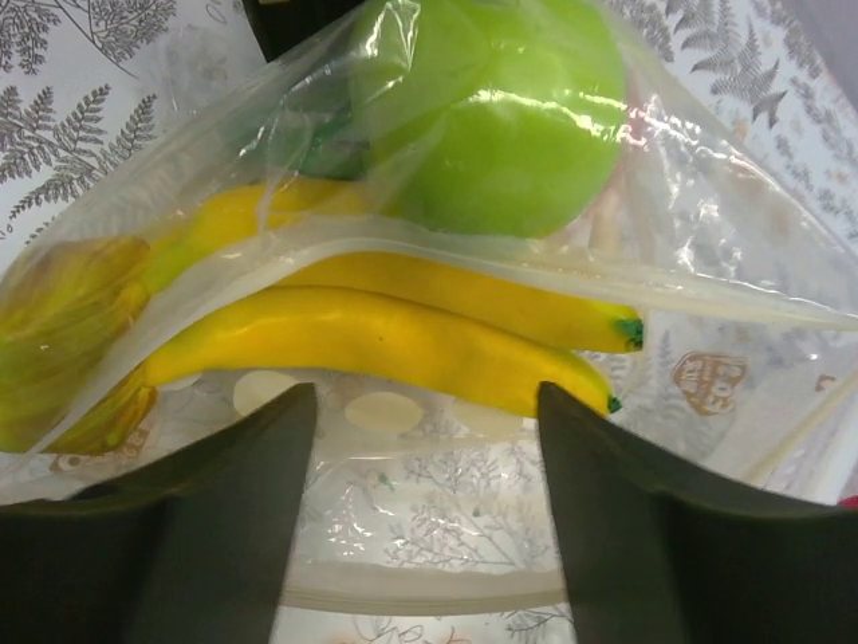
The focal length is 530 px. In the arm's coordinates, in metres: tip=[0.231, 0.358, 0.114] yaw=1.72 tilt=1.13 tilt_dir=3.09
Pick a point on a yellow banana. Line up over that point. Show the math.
Yellow banana: at (343, 329)
Spot straight below the gripper: (343, 414)
Gap right in the picture ~ -0.019 m
Gap up in the picture ~ 0.022 m
Picture right, in the arm's axes = (cos(yaw), sin(yaw)) = (cos(1.72), sin(1.72)) = (-0.149, 0.989)
Picture up, in the arm's axes = (-sin(yaw), cos(yaw)) = (-0.989, -0.149)
Move = gap right * picture right + gap up * picture up = -0.019 * (-0.149, 0.989) + 0.022 * (-0.989, -0.149) = (-0.019, -0.022) m
Goal = tip + move = (0.231, 0.358) + (-0.019, -0.022) = (0.212, 0.336) m
Length of the move = sqrt((-0.019)**2 + (-0.022)**2) = 0.029 m
Lined up to begin with (within 0.02 m)? 0.029 >= 0.02, so no
